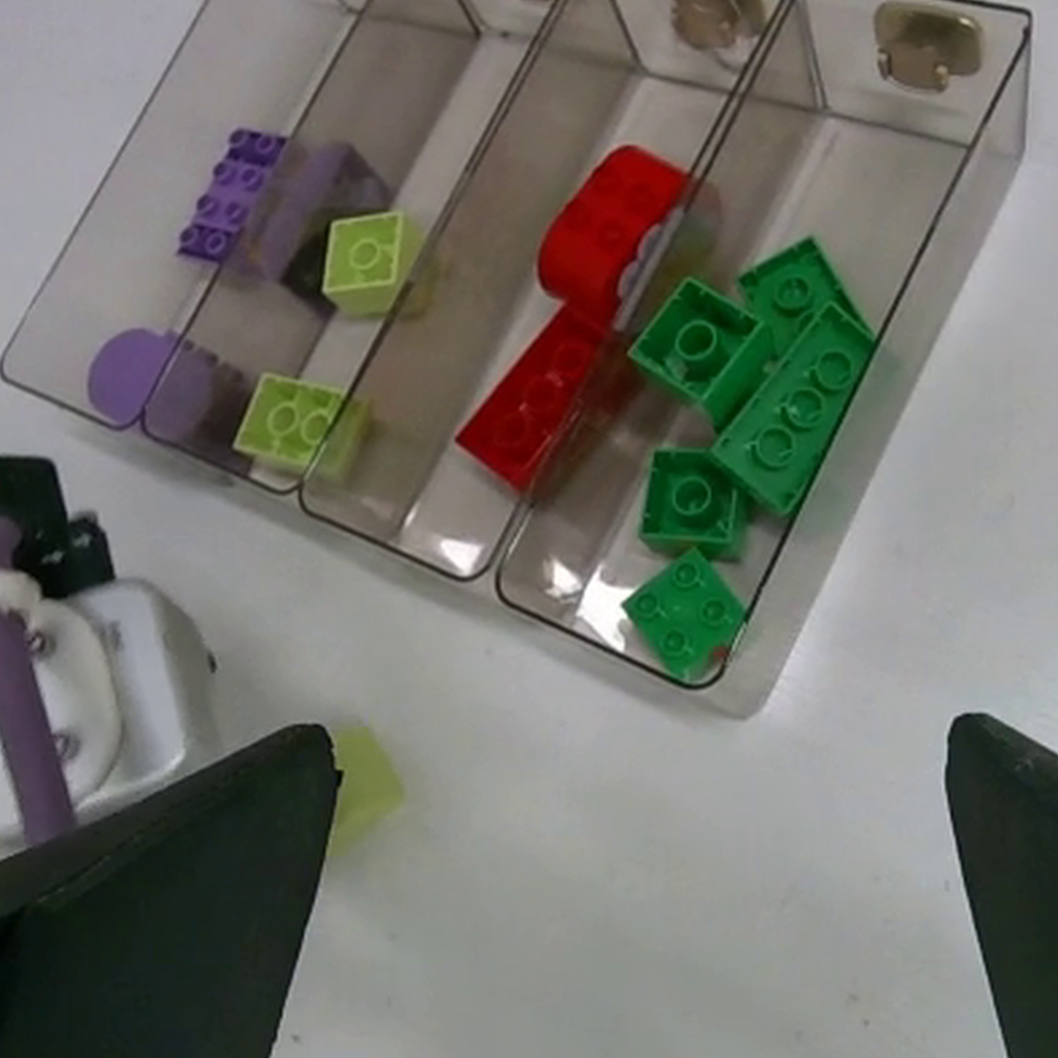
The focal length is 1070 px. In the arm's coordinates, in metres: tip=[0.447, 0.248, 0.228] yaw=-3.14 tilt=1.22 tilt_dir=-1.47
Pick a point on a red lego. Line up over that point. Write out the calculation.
Red lego: pixel (590, 249)
Going straight down, the gripper lands at: (827, 870)
Error right in the picture ≈ -0.063 m
Error up in the picture ≈ 0.203 m
Picture right, in the arm's axes = (cos(yaw), sin(yaw)) = (cos(-3.14), sin(-3.14)) = (-1.000, -0.002)
Picture up, in the arm's axes = (-sin(yaw), cos(yaw)) = (0.002, -1.000)
Move = error right × picture right + error up × picture up = -0.063 × (-1.000, -0.002) + 0.203 × (0.002, -1.000) = (0.063, -0.203) m
Target = tip + move = (0.447, 0.248) + (0.063, -0.203) = (0.510, 0.045) m
Distance to move = √(0.063² + (-0.203)²) = 0.213 m
Lined up to begin with (within 0.02 m)? 0.213 ≥ 0.02, so no
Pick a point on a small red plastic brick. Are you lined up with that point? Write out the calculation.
Small red plastic brick: pixel (512, 434)
Going straight down, the gripper lands at: (827, 870)
Error right in the picture ≈ -0.098 m
Error up in the picture ≈ 0.148 m
Picture right, in the arm's axes = (cos(yaw), sin(yaw)) = (cos(-3.14), sin(-3.14)) = (-1.000, -0.002)
Picture up, in the arm's axes = (-sin(yaw), cos(yaw)) = (0.002, -1.000)
Move = error right × picture right + error up × picture up = -0.098 × (-1.000, -0.002) + 0.148 × (0.002, -1.000) = (0.098, -0.148) m
Target = tip + move = (0.447, 0.248) + (0.098, -0.148) = (0.545, 0.100) m
Distance to move = √(0.098² + (-0.148)²) = 0.178 m
Lined up (within 0.02 m)? 0.178 ≥ 0.02, so no
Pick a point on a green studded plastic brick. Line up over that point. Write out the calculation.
Green studded plastic brick: pixel (685, 609)
Going straight down, the gripper lands at: (827, 870)
Error right in the picture ≈ -0.038 m
Error up in the picture ≈ 0.080 m
Picture right, in the arm's axes = (cos(yaw), sin(yaw)) = (cos(-3.14), sin(-3.14)) = (-1.000, -0.002)
Picture up, in the arm's axes = (-sin(yaw), cos(yaw)) = (0.002, -1.000)
Move = error right × picture right + error up × picture up = -0.038 × (-1.000, -0.002) + 0.080 × (0.002, -1.000) = (0.038, -0.080) m
Target = tip + move = (0.447, 0.248) + (0.038, -0.080) = (0.485, 0.168) m
Distance to move = √(0.038² + (-0.080)²) = 0.089 m
Lined up to begin with (within 0.02 m)? 0.089 ≥ 0.02, so no
